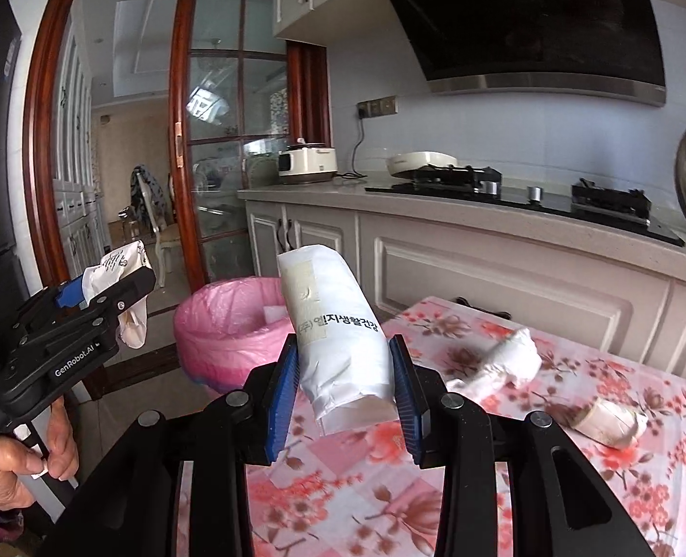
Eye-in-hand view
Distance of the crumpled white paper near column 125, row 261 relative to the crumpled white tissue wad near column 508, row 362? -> Close to 40.9 centimeters.
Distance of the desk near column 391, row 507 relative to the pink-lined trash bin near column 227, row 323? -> Close to 46.6 centimeters.
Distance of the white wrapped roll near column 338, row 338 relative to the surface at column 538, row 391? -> Close to 37.4 centimeters.
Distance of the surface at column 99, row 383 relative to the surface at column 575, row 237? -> Close to 187.4 centimeters.
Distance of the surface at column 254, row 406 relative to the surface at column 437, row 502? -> Close to 25.2 centimeters.
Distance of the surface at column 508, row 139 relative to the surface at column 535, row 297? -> Close to 72.0 centimeters.
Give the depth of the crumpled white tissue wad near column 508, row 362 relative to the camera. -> Around 32.6 centimeters.
